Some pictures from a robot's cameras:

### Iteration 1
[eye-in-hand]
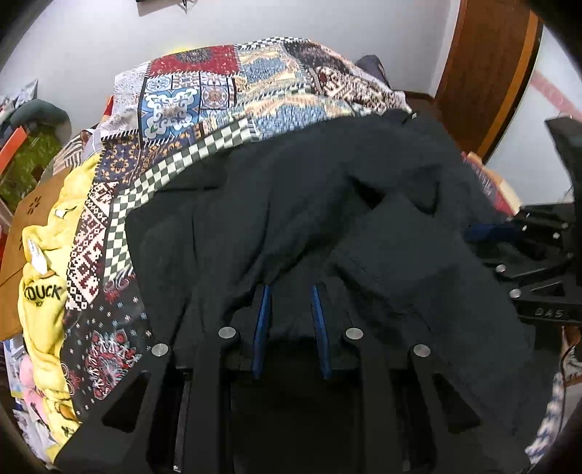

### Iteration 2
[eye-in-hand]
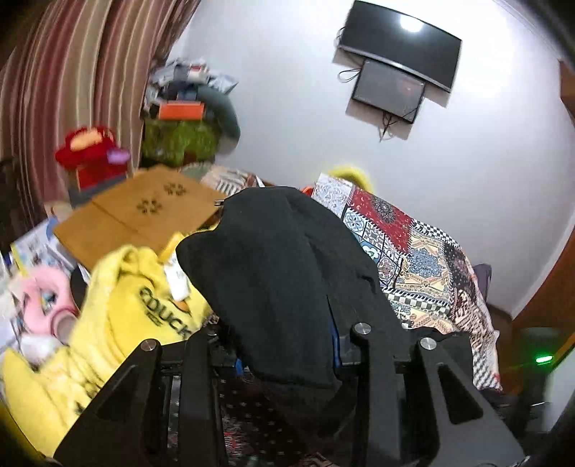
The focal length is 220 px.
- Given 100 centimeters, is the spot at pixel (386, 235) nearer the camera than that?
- Yep.
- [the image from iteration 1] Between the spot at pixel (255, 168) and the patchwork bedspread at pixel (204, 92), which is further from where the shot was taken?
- The patchwork bedspread at pixel (204, 92) is the more distant one.
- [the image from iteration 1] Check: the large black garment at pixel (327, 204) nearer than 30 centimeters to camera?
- Yep.
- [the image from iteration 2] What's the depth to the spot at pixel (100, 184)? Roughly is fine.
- Its depth is about 64 centimeters.
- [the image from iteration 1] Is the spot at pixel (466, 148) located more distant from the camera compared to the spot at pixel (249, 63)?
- Yep.
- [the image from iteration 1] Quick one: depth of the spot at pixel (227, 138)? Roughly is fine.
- The spot at pixel (227, 138) sits about 30 centimeters away.
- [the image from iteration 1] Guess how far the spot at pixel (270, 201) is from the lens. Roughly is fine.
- 16 centimeters or so.
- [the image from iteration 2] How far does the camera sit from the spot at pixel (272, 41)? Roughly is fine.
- Approximately 108 centimeters.
